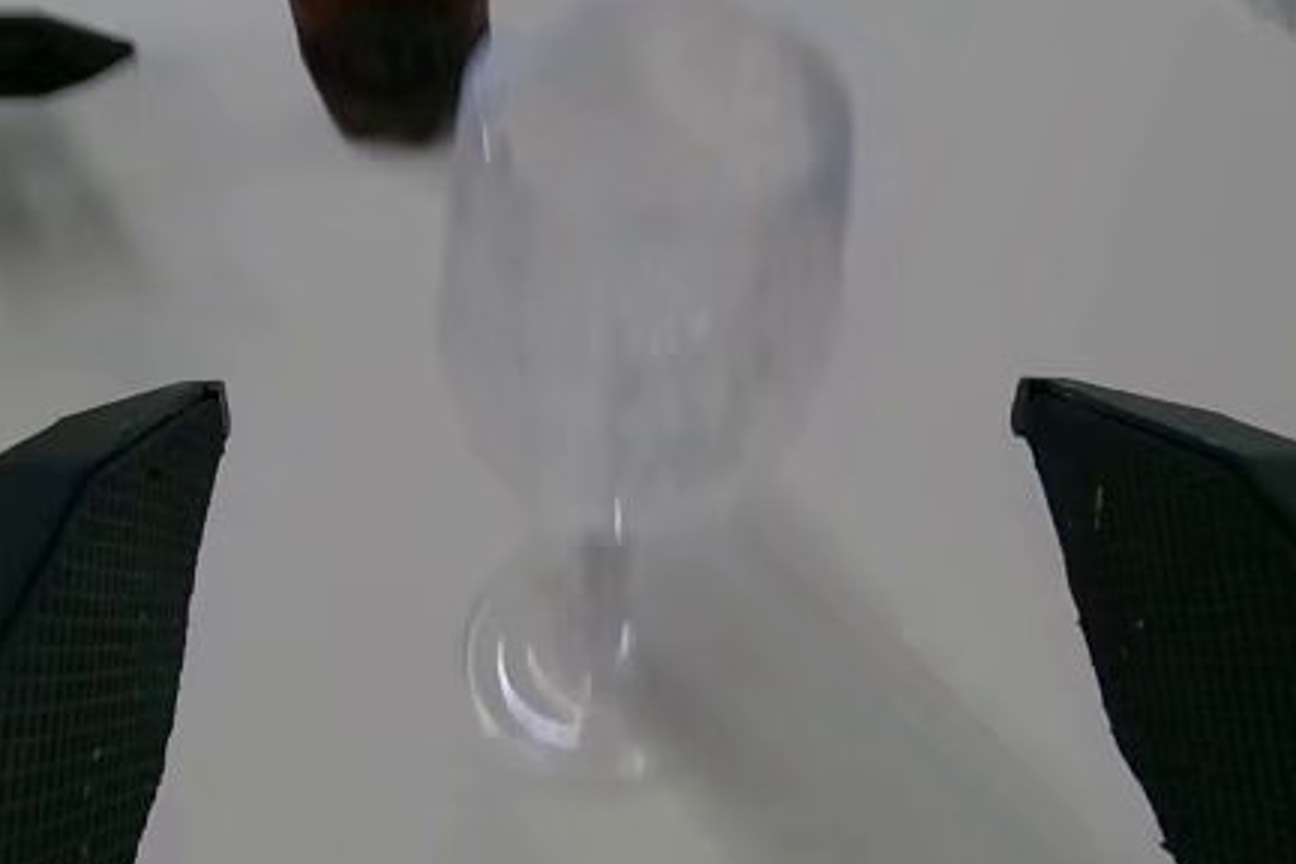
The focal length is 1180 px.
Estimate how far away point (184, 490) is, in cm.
9.3
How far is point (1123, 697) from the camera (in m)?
0.086
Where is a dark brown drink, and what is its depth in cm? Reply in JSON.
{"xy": [388, 13], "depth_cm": 39.0}
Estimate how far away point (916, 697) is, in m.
0.299
